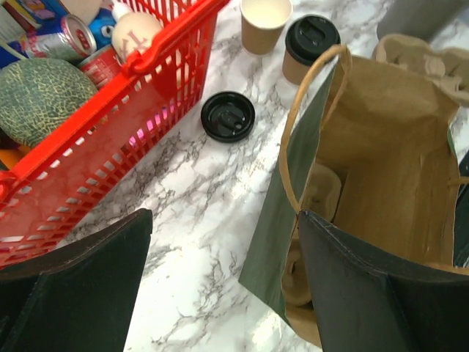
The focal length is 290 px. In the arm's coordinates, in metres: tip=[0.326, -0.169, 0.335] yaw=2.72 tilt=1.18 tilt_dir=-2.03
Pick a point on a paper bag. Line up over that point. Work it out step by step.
Paper bag: at (385, 122)
Spot straight below the gripper: (217, 251)
Offset right in the image ~ 0.165 m
Offset up in the image ~ 0.113 m
Image right, in the arm's axes = (cos(yaw), sin(yaw)) = (cos(2.72), sin(2.72)) = (-0.912, 0.409)
Image up, in the arm's axes = (-sin(yaw), cos(yaw)) = (-0.409, -0.912)
Move = offset right * image right + offset up * image up = 0.165 * (-0.912, 0.409) + 0.113 * (-0.409, -0.912) = (-0.197, -0.036) m
New position = tip + move = (0.326, -0.169) + (-0.197, -0.036) = (0.129, -0.205) m
Distance to move = sqrt((-0.197)**2 + (-0.036)**2) = 0.200 m
Lined up before moving (within 0.02 m)? 0.200 >= 0.02, so no
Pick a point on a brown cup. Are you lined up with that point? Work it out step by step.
Brown cup: at (264, 17)
Spot straight below the gripper: (217, 251)
Offset right in the image ~ 0.073 m
Offset up in the image ~ 0.379 m
Image right, in the arm's axes = (cos(yaw), sin(yaw)) = (cos(2.72), sin(2.72)) = (-0.912, 0.409)
Image up, in the arm's axes = (-sin(yaw), cos(yaw)) = (-0.409, -0.912)
Move = offset right * image right + offset up * image up = 0.073 * (-0.912, 0.409) + 0.379 * (-0.409, -0.912) = (-0.222, -0.316) m
New position = tip + move = (0.326, -0.169) + (-0.222, -0.316) = (0.104, -0.485) m
Distance to move = sqrt((-0.222)**2 + (-0.316)**2) = 0.386 m
Lined up (within 0.02 m)? 0.386 >= 0.02, so no
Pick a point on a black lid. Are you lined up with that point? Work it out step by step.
Black lid: at (229, 113)
Spot straight below the gripper: (217, 251)
Offset right in the image ~ 0.016 m
Offset up in the image ~ 0.229 m
Image right, in the arm's axes = (cos(yaw), sin(yaw)) = (cos(2.72), sin(2.72)) = (-0.912, 0.409)
Image up, in the arm's axes = (-sin(yaw), cos(yaw)) = (-0.409, -0.912)
Move = offset right * image right + offset up * image up = 0.016 * (-0.912, 0.409) + 0.229 * (-0.409, -0.912) = (-0.108, -0.202) m
New position = tip + move = (0.326, -0.169) + (-0.108, -0.202) = (0.218, -0.371) m
Distance to move = sqrt((-0.108)**2 + (-0.202)**2) = 0.229 m
Lined up (within 0.02 m)? 0.229 >= 0.02, so no
